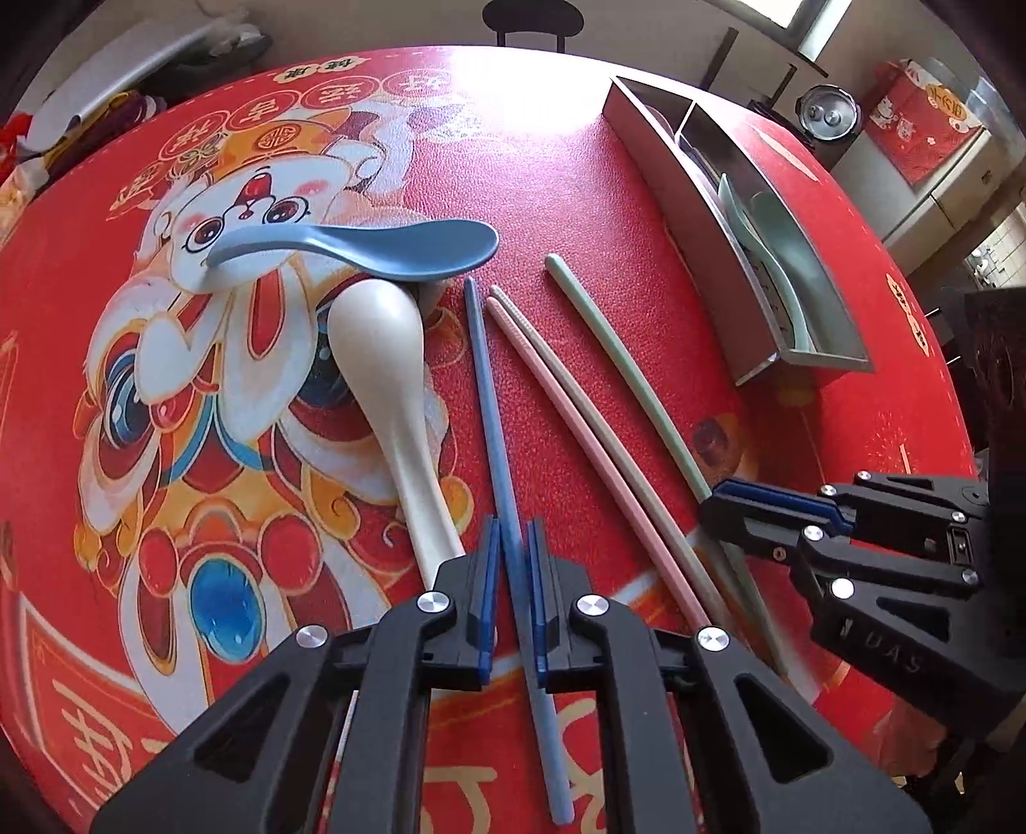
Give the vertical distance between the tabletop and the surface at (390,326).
1.9 cm

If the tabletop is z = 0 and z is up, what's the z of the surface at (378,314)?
1.9 cm

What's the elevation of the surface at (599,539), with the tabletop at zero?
0.0 cm

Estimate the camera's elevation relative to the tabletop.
13.5 cm

